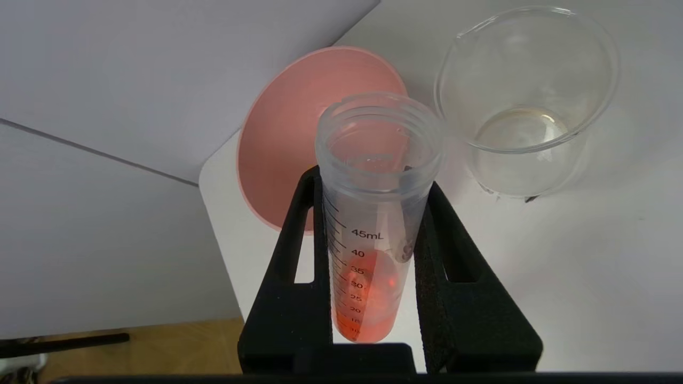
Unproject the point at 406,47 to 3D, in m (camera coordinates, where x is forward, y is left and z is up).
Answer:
(0.330, -0.066, 0.136)

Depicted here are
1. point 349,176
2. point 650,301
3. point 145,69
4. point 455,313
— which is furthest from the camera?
point 145,69

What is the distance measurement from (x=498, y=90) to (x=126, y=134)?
34.1cm

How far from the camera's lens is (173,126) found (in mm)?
357

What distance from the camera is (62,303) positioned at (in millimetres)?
502

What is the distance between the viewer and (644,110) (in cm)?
23.0

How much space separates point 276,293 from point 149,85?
30.7 cm

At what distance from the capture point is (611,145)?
234mm

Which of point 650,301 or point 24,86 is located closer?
point 650,301

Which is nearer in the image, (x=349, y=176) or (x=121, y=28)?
(x=349, y=176)

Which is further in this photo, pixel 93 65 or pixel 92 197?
pixel 92 197

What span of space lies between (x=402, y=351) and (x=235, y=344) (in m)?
1.386

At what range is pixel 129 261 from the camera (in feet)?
1.645

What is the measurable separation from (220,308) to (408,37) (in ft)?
2.451

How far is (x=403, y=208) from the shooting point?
0.310 feet

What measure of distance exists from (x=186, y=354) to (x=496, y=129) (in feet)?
4.954

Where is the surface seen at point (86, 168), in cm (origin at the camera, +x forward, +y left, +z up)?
(34.5, 25.5, 2.1)

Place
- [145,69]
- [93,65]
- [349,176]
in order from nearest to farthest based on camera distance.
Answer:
1. [349,176]
2. [93,65]
3. [145,69]

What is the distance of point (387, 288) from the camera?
0.392ft

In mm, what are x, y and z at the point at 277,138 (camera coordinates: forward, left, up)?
(315, 56, 47)

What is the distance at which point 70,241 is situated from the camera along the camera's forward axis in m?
0.410

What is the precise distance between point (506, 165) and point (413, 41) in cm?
15.0

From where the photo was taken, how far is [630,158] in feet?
0.745
